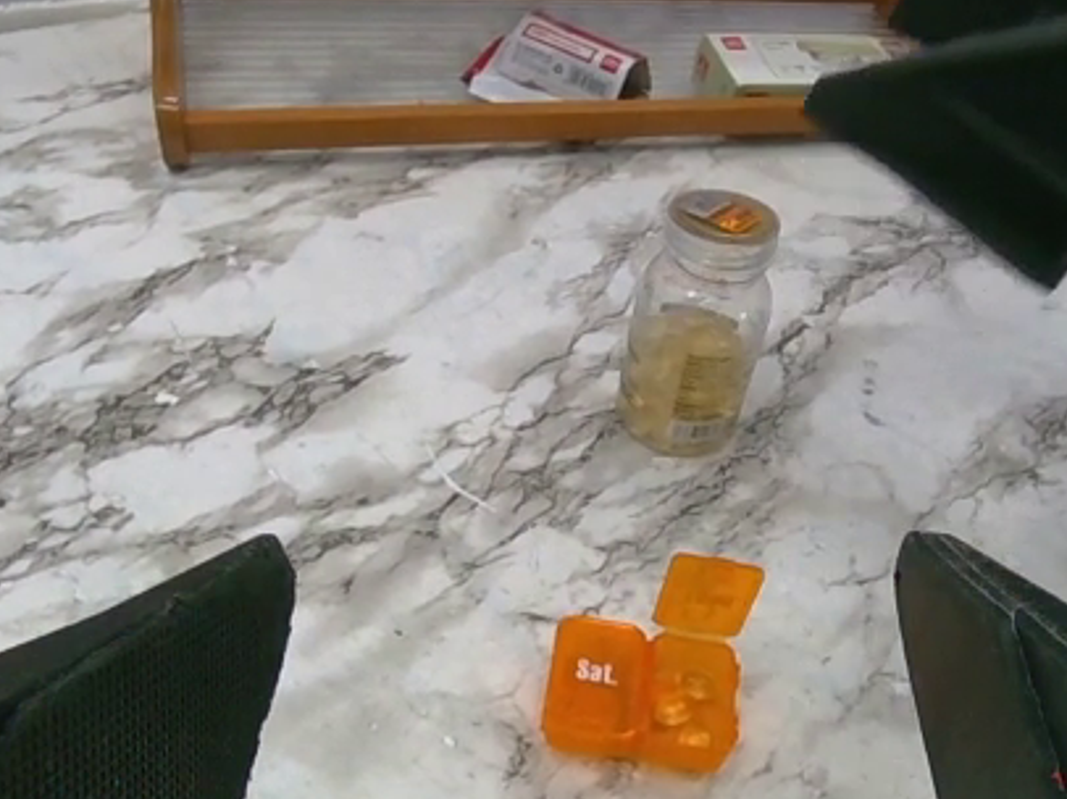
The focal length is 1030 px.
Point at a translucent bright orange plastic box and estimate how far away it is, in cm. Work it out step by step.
Position in the image: (632, 697)
Edges: (554, 640), (738, 670)
Span in pixels = √((738 − 554)² + (670 − 640)²) = 186 px
Physical span ≈ 5.8 cm
Depth = focal length × physical span / span in pixels = 1030 × 5.8 / 186 = 32.1 cm
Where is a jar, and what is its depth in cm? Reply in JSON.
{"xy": [703, 295], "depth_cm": 35.8}
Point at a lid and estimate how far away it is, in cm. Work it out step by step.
Position in the image: (708, 592)
Edges: (663, 586), (750, 607)
Span in pixels = √((750 − 663)² + (607 − 586)²) = 89 px
Physical span ≈ 2.7 cm
Depth = focal length × physical span / span in pixels = 1030 × 2.7 / 89 = 31.2 cm
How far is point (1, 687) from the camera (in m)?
0.089
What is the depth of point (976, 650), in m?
0.118
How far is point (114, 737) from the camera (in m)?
0.097
